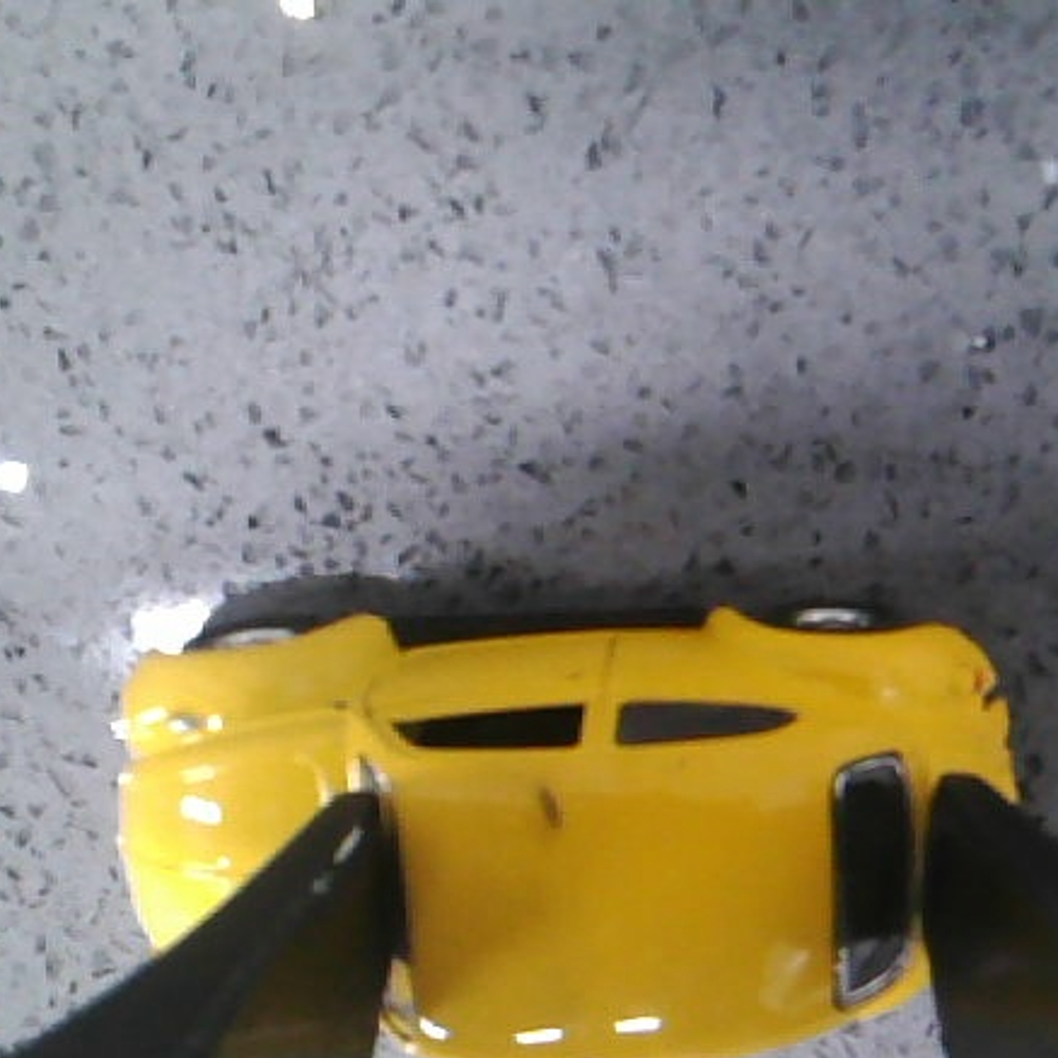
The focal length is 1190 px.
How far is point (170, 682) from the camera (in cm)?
12.5
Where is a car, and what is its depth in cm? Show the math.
Location: (653, 815)
Endpoints: (122, 805), (918, 849)
Span in the image = √((918 − 122)² + (849 − 805)²) = 797 px
Real span ≈ 7.9 cm
Depth = focal length × real span ÷ span in the image = 1190 × 7.9 ÷ 797 = 11.8 cm
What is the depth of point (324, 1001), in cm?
9.1
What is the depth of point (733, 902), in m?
0.11
